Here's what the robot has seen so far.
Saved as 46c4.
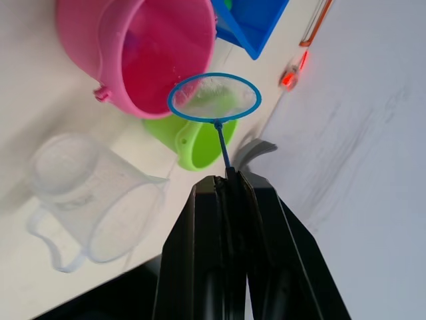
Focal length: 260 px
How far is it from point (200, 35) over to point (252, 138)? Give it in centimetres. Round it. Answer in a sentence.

The direct distance between point (200, 35) and point (252, 138) works out to 50 centimeters.

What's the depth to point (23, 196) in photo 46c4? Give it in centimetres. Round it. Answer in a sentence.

The camera sees point (23, 196) in photo 46c4 at a depth of 24 centimeters.

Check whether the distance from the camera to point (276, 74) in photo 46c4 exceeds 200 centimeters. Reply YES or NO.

NO.

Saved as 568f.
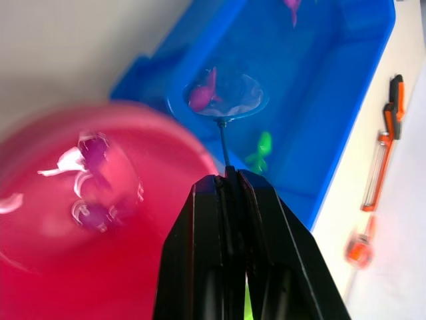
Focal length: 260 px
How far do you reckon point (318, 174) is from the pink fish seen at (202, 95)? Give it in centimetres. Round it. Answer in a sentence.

As the crow flies, point (318, 174) to the pink fish seen at (202, 95) is 13 centimeters.

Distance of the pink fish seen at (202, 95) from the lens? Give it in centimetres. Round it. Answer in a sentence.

The pink fish seen at (202, 95) is at a depth of 19 centimeters.

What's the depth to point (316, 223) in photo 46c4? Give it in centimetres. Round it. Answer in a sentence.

From the lens, point (316, 223) in photo 46c4 is about 74 centimeters away.

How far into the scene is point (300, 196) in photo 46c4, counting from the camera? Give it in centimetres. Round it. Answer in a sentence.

From the look of it, point (300, 196) in photo 46c4 is 76 centimeters from the camera.

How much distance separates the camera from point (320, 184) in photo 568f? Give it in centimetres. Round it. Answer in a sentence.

The camera is separated from point (320, 184) in photo 568f by 23 centimeters.

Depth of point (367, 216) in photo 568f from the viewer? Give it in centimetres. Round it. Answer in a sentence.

Measured from the camera, point (367, 216) in photo 568f is 52 centimeters away.

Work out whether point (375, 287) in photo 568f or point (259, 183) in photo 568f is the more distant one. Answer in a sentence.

For point (375, 287) in photo 568f versus point (259, 183) in photo 568f, the deeper object is point (375, 287) in photo 568f.

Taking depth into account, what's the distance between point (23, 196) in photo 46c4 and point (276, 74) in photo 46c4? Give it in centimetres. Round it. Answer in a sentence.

Measured in 3D, the distance from point (23, 196) in photo 46c4 to point (276, 74) in photo 46c4 is 56 centimeters.

